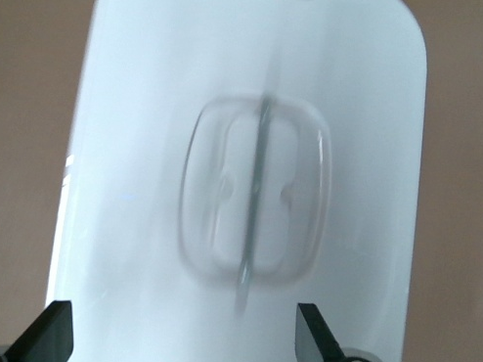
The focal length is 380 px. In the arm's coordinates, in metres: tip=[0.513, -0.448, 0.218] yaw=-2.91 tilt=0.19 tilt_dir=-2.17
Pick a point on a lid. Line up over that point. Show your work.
Lid: pixel (138, 106)
Spot straight below the gripper: (175, 267)
Offset right in the image ≈ -0.024 m
Offset up in the image ≈ 0.108 m
Image right, in the arm's axes = (cos(yaw), sin(yaw)) = (cos(-2.91), sin(-2.91)) = (-0.973, -0.230)
Image up, in the arm's axes = (-sin(yaw), cos(yaw)) = (0.230, -0.973)
Move = offset right · image right + offset up · image up = -0.024 · (-0.973, -0.230) + 0.108 · (0.230, -0.973) = (0.048, -0.100) m
New position = tip + move = (0.513, -0.448) + (0.048, -0.100) = (0.561, -0.548) m
Length of the move = √(0.048² + (-0.100)²) = 0.111 m
Lined up before moving (within 0.02 m)? 0.111 ≥ 0.02, so no
